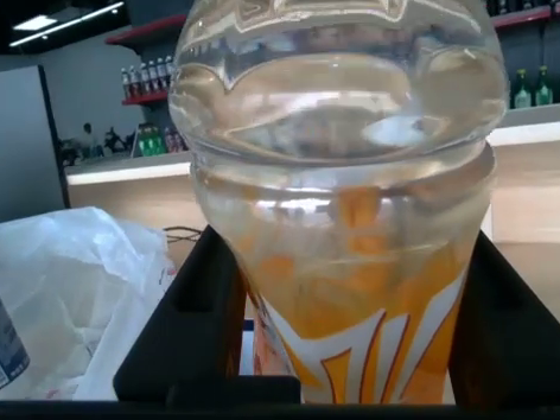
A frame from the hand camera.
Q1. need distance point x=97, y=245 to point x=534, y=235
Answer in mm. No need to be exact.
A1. 547 mm

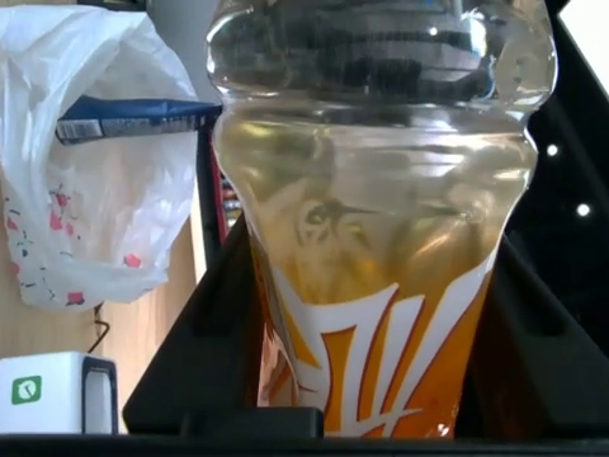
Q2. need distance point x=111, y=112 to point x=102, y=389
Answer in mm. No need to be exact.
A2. 272 mm

